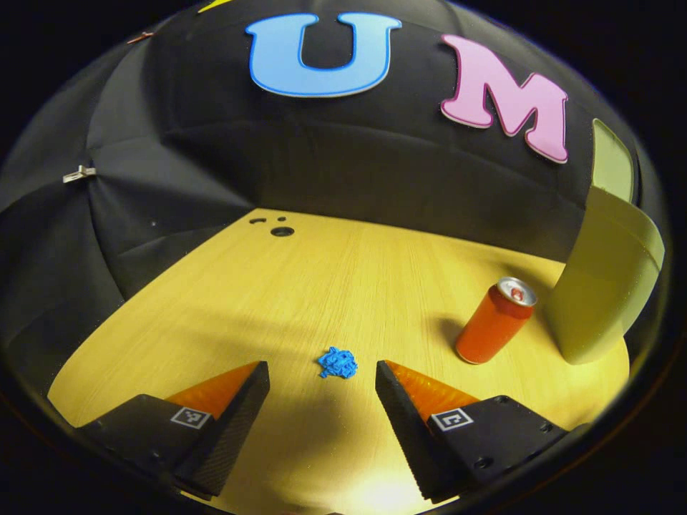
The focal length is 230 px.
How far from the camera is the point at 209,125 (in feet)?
1.336

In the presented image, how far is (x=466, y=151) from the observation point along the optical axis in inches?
15.27

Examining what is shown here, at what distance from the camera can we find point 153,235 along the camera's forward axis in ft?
1.596

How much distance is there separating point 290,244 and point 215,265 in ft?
0.530

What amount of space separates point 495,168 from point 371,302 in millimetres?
429

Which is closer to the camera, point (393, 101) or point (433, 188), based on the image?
point (393, 101)

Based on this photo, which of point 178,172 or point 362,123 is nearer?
point 362,123

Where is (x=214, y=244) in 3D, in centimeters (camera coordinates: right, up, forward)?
(-27.0, 3.2, 42.5)

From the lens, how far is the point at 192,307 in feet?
0.840

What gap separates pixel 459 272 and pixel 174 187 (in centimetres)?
74.0

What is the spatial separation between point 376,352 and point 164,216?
2.123 feet

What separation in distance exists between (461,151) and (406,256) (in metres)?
0.289

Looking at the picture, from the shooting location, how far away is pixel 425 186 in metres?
0.472

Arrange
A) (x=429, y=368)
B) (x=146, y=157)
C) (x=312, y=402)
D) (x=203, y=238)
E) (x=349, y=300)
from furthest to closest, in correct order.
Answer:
(x=203, y=238)
(x=146, y=157)
(x=349, y=300)
(x=429, y=368)
(x=312, y=402)

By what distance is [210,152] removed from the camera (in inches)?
18.22

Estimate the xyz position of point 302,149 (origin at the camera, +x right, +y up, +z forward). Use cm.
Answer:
(-8.6, 27.5, 45.5)

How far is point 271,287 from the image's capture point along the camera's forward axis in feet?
1.068

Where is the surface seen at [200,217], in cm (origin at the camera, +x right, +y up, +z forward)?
(-40.3, 13.6, 55.3)

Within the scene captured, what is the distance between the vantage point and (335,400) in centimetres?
17.9

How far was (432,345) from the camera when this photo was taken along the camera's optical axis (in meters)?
0.255

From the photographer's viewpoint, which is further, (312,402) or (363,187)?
(363,187)

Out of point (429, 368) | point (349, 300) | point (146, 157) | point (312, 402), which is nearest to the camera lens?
point (312, 402)

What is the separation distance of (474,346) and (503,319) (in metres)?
0.057
